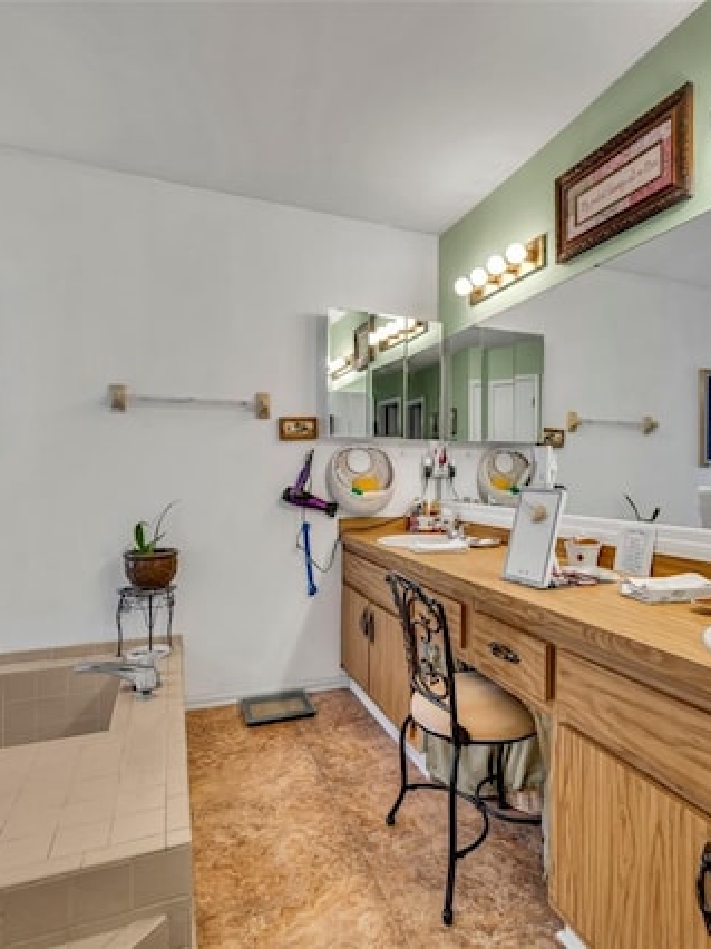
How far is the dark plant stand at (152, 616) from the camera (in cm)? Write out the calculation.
Edges: (135, 586), (135, 654)
Real span: about 32.0 cm
Apparent span = 654 - 586 = 68 px
Focal length: about 570 px
Distance = focal length * real span / apparent span = 570 * 32.0 / 68 = 268.2 cm
